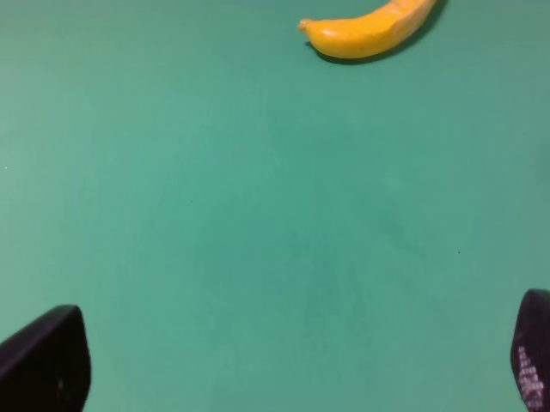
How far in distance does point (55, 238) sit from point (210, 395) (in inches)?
6.88

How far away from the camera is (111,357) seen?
0.359m

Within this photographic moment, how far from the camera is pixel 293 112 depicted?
18.58 inches

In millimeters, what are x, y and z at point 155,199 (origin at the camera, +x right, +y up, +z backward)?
(-97, 3, -427)

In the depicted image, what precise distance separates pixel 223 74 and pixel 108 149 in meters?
0.130

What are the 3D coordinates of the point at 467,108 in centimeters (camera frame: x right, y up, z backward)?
(17.2, 8.4, -46.7)

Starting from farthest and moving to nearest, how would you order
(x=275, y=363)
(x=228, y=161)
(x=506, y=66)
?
1. (x=506, y=66)
2. (x=228, y=161)
3. (x=275, y=363)

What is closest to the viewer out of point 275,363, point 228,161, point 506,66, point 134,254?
point 275,363

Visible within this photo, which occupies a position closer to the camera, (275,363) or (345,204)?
(275,363)

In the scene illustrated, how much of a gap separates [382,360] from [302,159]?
0.176m

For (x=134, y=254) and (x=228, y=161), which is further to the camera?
(x=228, y=161)

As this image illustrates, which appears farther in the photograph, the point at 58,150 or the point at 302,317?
the point at 58,150

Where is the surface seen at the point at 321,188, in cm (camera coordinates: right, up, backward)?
(3.9, 1.2, -42.7)

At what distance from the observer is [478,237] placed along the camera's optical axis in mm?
399

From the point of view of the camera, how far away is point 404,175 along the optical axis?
431 millimetres

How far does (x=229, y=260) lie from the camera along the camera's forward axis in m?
0.395

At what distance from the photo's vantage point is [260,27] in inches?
20.99

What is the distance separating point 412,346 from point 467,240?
0.313 ft

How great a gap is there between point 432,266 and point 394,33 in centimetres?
22.7

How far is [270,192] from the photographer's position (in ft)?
1.400

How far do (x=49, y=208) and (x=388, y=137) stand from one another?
0.288 metres

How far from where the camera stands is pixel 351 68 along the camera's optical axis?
19.65 inches

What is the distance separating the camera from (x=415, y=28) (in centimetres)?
50.5
